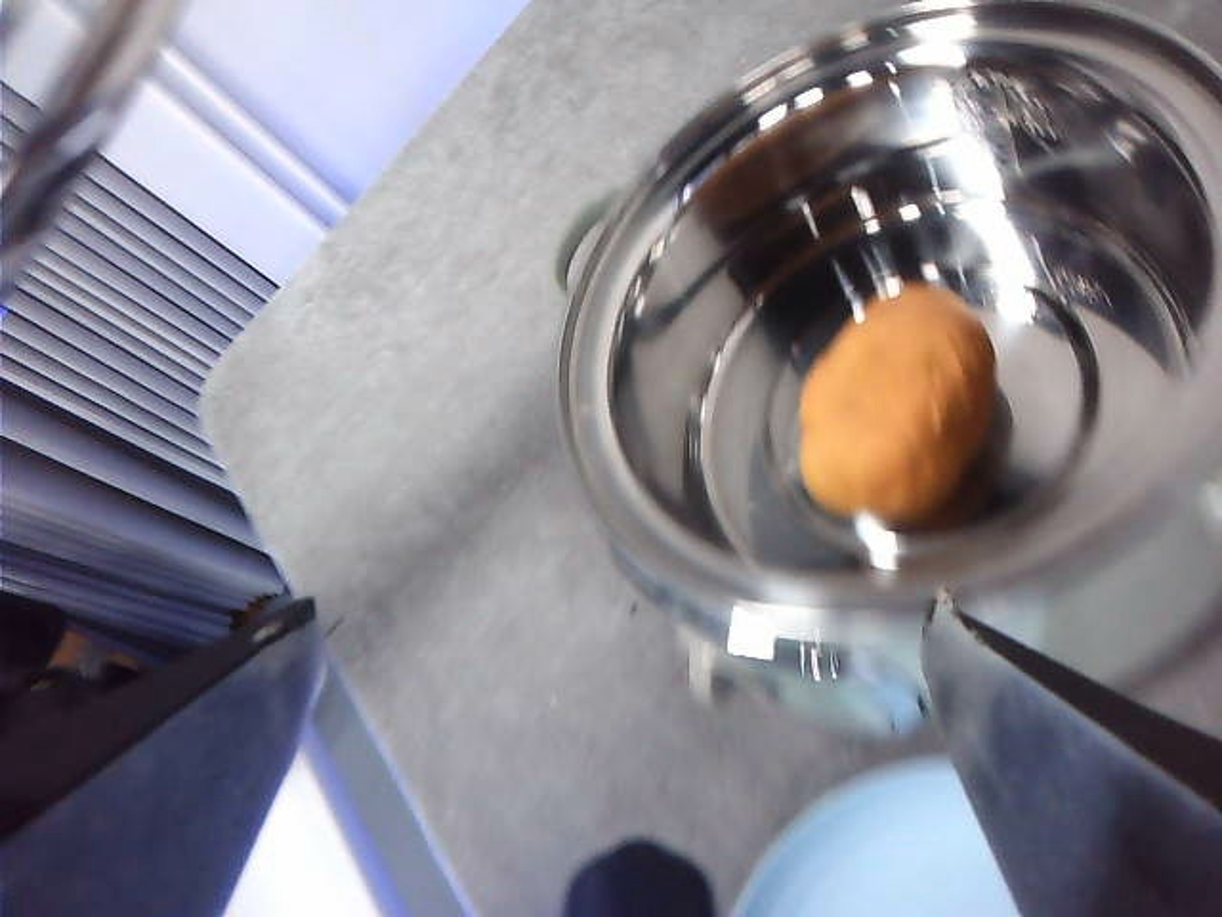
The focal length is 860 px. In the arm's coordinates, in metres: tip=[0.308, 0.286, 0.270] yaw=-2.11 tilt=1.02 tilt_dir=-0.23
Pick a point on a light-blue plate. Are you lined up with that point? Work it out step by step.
Light-blue plate: pixel (888, 845)
Going straight down, the gripper lands at: (914, 858)
Error right in the picture ~ -0.008 m
Error up in the picture ~ 0.005 m
Picture right, in the arm's axes = (cos(yaw), sin(yaw)) = (cos(-2.11), sin(-2.11)) = (-0.513, -0.858)
Picture up, in the arm's axes = (-sin(yaw), cos(yaw)) = (0.858, -0.513)
Move = error right * picture right + error up * picture up = -0.008 * (-0.513, -0.858) + 0.005 * (0.858, -0.513) = (0.008, 0.004) m
Goal = tip + move = (0.308, 0.286) + (0.008, 0.004) = (0.316, 0.290) m
Length of the move = sqrt(0.008**2 + 0.004**2) = 0.009 m
Lined up (within 0.02 m)? 0.009 < 0.02, so yes
